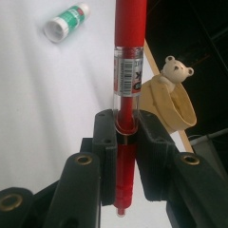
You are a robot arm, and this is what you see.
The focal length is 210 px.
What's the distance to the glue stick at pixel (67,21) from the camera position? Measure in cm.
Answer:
Approximately 24.2 cm.
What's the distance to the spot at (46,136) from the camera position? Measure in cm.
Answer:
Approximately 17.9 cm.
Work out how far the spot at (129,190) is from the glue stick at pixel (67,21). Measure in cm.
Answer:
Approximately 21.4 cm.
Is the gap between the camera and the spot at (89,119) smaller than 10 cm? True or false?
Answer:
False.
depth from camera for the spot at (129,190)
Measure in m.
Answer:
Approximately 0.100 m.
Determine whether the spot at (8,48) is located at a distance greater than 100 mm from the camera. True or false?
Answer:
True.
